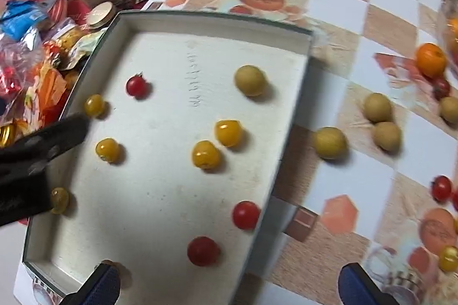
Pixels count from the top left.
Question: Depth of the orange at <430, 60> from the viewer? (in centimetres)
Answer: That's 16.8 cm.

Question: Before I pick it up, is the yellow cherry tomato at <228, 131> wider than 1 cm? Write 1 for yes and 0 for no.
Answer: 1

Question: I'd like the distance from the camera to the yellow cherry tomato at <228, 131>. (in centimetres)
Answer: It's about 19.4 cm away.

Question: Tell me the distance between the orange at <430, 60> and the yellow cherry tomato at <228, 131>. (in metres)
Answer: They're about 0.211 m apart.

